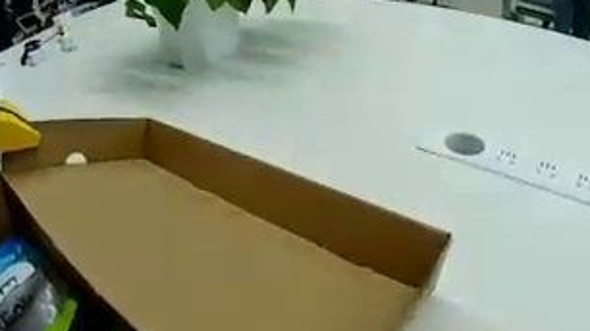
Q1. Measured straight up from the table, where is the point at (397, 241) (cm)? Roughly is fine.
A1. 4 centimeters

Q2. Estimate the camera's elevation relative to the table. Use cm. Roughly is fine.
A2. 21 centimeters

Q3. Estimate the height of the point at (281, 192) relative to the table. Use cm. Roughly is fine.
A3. 4 centimeters

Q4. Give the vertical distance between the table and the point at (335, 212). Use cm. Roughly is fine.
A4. 4 centimeters

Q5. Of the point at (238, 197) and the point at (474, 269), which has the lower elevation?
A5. The point at (474, 269)

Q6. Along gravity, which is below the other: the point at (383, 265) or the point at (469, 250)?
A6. The point at (469, 250)

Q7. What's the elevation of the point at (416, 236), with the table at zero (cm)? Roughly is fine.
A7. 4 centimeters

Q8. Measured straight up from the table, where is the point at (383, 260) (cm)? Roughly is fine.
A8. 2 centimeters

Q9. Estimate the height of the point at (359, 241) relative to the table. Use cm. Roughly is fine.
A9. 3 centimeters

